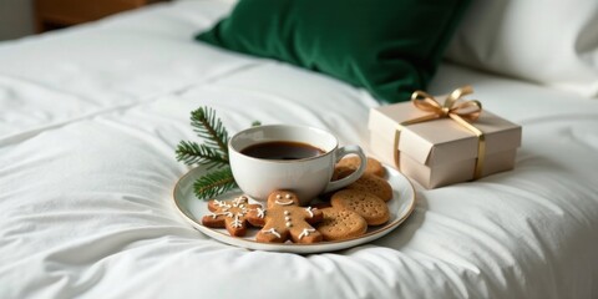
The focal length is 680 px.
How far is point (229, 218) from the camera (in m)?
0.703
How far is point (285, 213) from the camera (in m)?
0.688
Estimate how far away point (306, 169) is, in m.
0.736
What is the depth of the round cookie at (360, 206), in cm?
72.6
